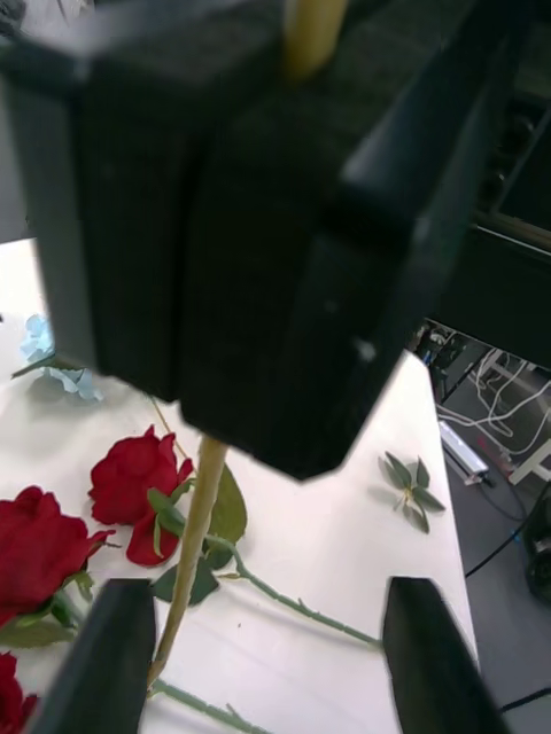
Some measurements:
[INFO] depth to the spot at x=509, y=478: 103.2 in
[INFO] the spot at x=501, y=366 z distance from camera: 158.2 in
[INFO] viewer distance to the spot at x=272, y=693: 12.6 in
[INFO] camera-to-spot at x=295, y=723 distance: 12.3 in
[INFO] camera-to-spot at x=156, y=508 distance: 13.6 in
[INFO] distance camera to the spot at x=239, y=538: 14.8 in
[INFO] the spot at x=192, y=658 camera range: 12.2 in
